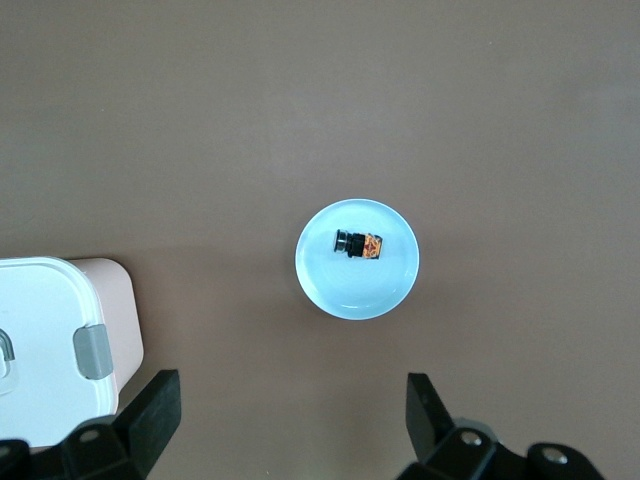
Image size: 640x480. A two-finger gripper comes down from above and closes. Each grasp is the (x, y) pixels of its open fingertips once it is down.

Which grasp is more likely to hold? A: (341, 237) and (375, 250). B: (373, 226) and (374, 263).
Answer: B

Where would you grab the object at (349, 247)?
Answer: [[356, 261], [360, 226]]

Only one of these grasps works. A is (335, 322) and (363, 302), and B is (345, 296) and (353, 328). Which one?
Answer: B

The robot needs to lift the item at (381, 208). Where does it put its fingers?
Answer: [[349, 295], [350, 328]]

